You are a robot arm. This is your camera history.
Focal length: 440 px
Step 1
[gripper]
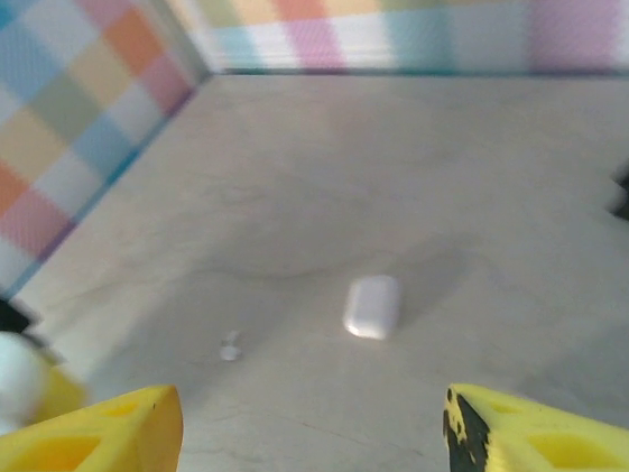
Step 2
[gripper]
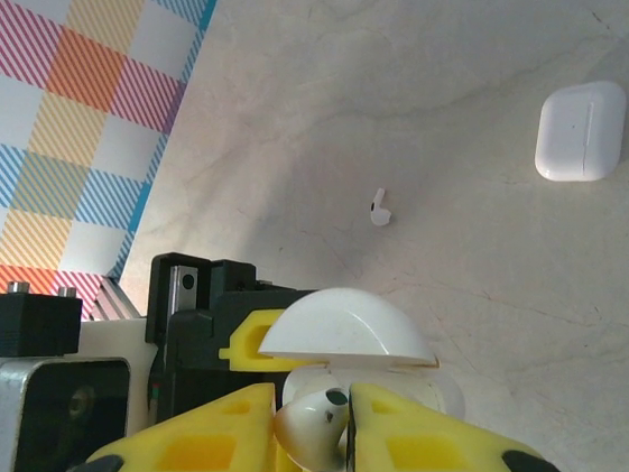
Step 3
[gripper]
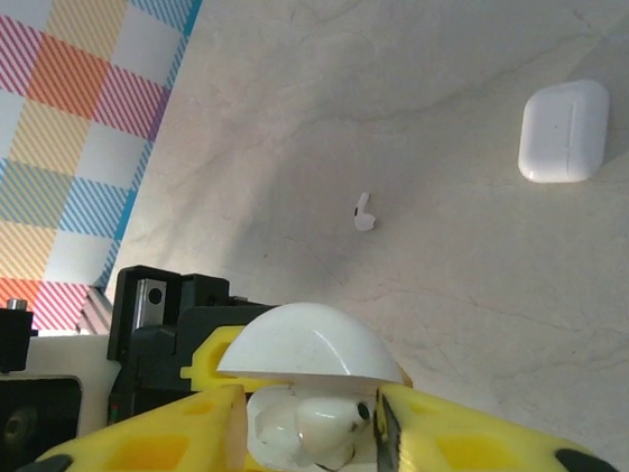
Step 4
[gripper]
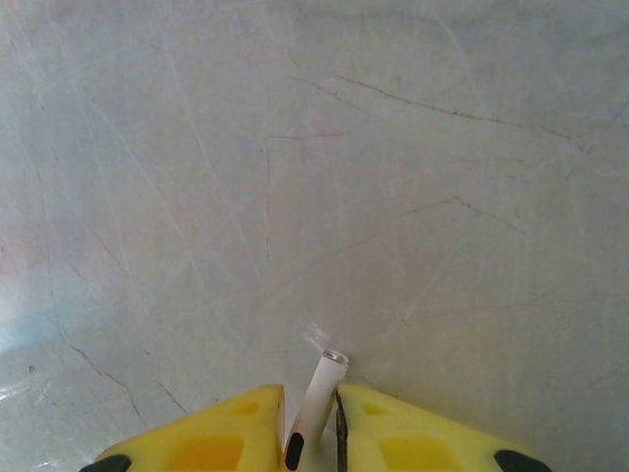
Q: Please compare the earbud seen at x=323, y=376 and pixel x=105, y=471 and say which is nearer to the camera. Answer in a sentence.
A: Checking the earbud seen at x=323, y=376 against pixel x=105, y=471, the one with less depth is pixel x=105, y=471.
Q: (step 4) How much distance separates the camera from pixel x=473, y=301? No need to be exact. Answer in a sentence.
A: Pixel x=473, y=301 appears at a camera distance of 8 centimetres.
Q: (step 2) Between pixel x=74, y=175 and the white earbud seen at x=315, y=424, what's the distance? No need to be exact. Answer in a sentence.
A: The vector from pixel x=74, y=175 to the white earbud seen at x=315, y=424 has a length of 68 centimetres.
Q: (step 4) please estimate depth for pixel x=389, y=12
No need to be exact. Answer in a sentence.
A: Pixel x=389, y=12 appears at a camera distance of 8 centimetres.
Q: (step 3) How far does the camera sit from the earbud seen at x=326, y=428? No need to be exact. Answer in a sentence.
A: The earbud seen at x=326, y=428 appears at a camera distance of 10 centimetres.
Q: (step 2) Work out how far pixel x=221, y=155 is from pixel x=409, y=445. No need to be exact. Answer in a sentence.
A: Measured point to point, pixel x=221, y=155 and pixel x=409, y=445 are 52 centimetres apart.
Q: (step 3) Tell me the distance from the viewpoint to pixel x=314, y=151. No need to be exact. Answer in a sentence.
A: Along the camera's viewing axis, pixel x=314, y=151 is 42 centimetres out.
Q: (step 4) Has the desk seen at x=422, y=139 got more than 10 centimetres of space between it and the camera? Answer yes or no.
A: no
